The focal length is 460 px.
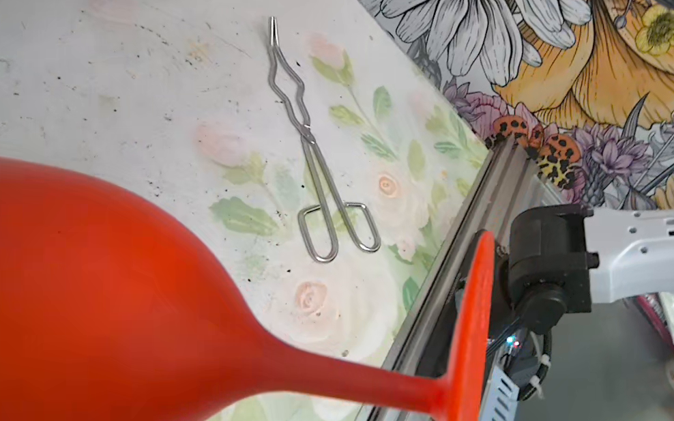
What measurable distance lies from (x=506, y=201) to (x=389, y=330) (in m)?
0.267

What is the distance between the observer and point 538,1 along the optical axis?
1.813 feet

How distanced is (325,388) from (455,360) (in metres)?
0.031

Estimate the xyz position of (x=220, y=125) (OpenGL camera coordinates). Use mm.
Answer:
(-90, 66, -415)

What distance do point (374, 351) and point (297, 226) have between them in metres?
0.117

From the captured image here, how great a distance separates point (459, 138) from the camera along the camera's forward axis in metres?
0.589

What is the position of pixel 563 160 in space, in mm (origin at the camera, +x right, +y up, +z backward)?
(345, 73, -645)

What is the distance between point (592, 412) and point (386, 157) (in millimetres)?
369

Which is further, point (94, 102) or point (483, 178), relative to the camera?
point (483, 178)

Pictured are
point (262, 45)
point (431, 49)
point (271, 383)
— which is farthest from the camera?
point (431, 49)

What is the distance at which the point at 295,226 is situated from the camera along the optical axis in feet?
1.334

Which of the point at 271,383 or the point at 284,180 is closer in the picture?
the point at 271,383

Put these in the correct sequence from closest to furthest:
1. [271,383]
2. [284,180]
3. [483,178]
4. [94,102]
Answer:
[271,383] < [94,102] < [284,180] < [483,178]

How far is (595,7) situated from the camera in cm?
51.9

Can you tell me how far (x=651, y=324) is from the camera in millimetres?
643

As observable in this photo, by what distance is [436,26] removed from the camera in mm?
645

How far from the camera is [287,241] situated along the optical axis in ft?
1.299

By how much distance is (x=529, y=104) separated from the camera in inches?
24.74

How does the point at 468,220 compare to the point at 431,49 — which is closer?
the point at 468,220

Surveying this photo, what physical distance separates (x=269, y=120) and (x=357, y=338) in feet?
0.652

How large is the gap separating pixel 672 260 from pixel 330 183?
0.978 ft

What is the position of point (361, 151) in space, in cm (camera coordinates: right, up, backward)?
(2.9, 5.7, -48.5)

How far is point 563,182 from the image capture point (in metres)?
0.663
